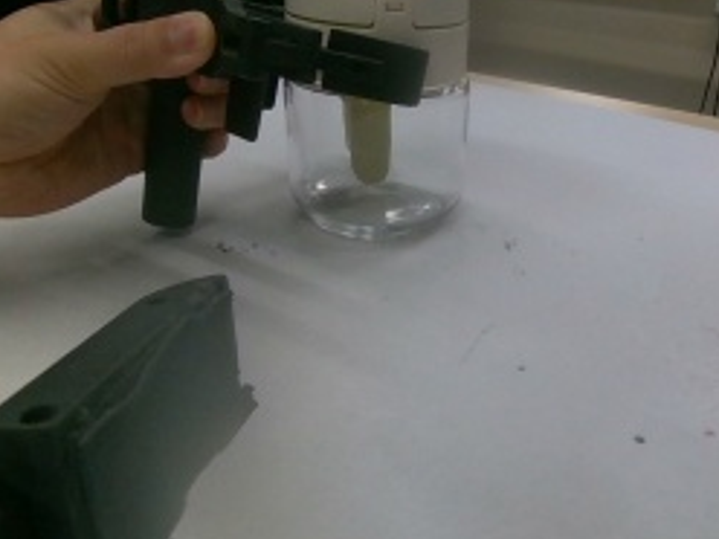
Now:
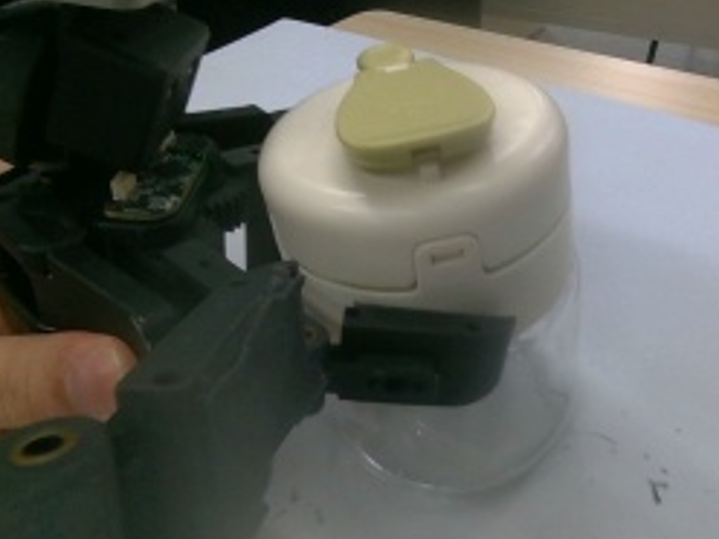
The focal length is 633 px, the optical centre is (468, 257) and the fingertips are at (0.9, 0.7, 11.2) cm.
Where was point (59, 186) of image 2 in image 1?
out of view
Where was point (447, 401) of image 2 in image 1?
[387, 89]
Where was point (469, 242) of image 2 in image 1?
[407, 1]
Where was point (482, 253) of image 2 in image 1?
[414, 14]
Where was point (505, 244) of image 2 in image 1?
[427, 15]
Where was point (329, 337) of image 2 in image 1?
[320, 41]
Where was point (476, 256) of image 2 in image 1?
[410, 14]
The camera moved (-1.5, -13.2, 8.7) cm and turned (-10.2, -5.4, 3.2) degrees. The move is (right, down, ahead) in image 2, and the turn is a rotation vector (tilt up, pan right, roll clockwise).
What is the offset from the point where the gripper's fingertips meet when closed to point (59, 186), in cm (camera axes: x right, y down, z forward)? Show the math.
Match in image 1: out of view, so can't triangulate
Estimated depth: about 14.8 cm
Right of the camera = (x - centre x) * depth / focal length = (59 - 468) * 14.8 / 633 = -9.6 cm
Down from the camera = (y - centre y) * depth / focal length = (186 - 257) * 14.8 / 633 = -1.7 cm
From the fingertips = (right, down, depth) - fingertips = (-9.6, -1.7, 14.8) - (0.9, 0.7, 11.2) = (-10.5, -2.4, 3.6) cm
Is that point where the fingertips would close? no
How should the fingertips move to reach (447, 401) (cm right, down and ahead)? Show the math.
Match in image 1: (387, 89)
Lens distortion: small
Corrected for the turn = (387, 89) rotated by (10.2, 5.4, -3.2) degrees = (431, -33)
Shift in y = -33 - 401 = -434 px
Pixels from centre = -33 - 257 = -290 px
Depth = (focal length * move down - pixels from centre * move ahead) / shift = (633 * (-13.2) - (-290) * 8.7) / (-434) = (-8355.6 - (-2523)) / (-434) = -5832.6 / (-434) = 13.4 cm
Right of the camera = (x - centre x) * depth / focal length = (447 - 468) * 13.4 / 633 = -0.4 cm
Down from the camera = (y - centre y) * depth / focal length = (401 - 257) * 13.4 / 633 = 3.0 cm
From the fingertips = (right, down, depth) - fingertips = (-0.4, 3.0, 13.4) - (0.9, 0.7, 11.2) = (-1.3, 2.3, 2.2) cm
Is that point where the fingertips would close? no
